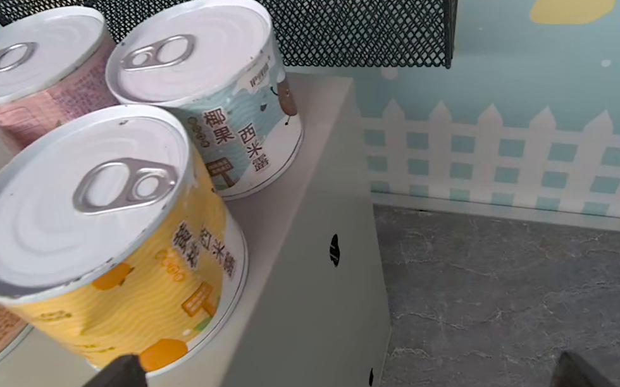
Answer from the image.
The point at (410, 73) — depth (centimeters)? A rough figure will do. It's 49 cm away.
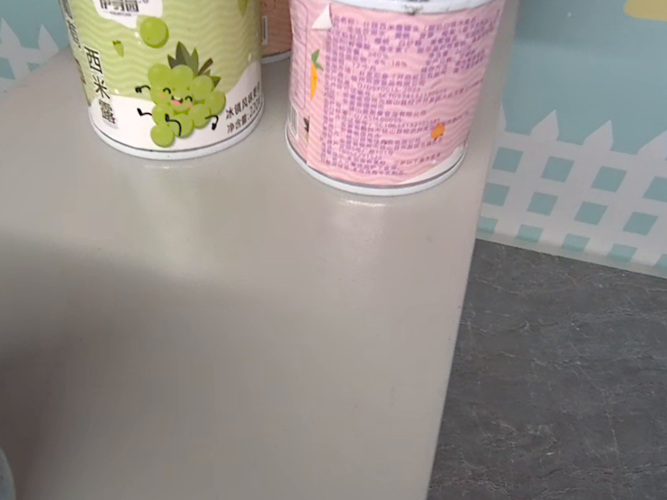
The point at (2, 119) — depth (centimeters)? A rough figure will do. It's 22 cm away.
